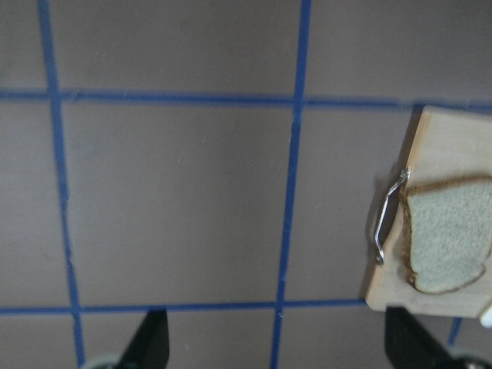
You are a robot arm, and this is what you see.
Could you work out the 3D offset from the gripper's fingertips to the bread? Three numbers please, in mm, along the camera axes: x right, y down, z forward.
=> (217, -23, 250)
